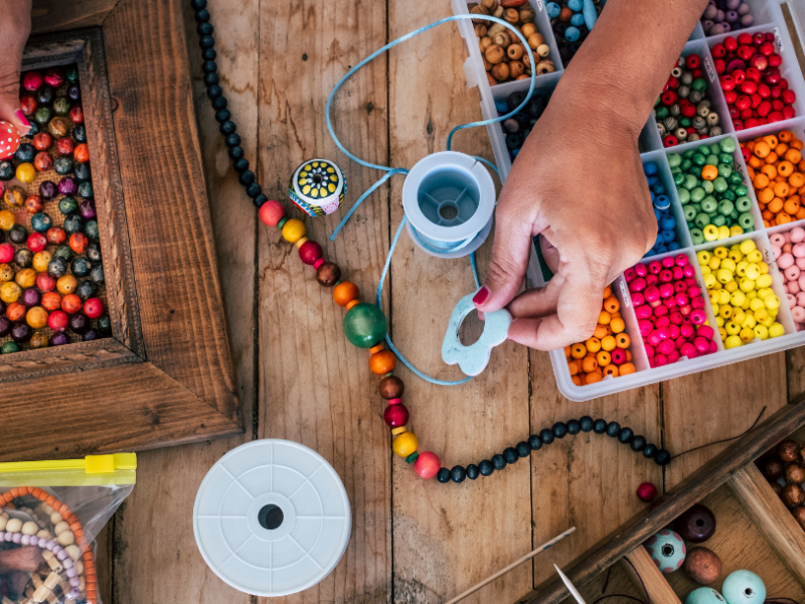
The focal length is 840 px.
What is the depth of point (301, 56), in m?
0.413
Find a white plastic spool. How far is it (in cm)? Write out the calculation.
Location: (449, 202)
Endpoints: (445, 151), (454, 257)
Span in pixels = sqrt((454 - 445)**2 + (257 - 151)**2) = 106 px
Physical span ~ 4.7 cm
Distance = focal length * physical span / span in pixels = 840 * 4.7 / 106 = 37.2 cm
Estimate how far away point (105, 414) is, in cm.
36.7
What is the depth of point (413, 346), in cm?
39.9
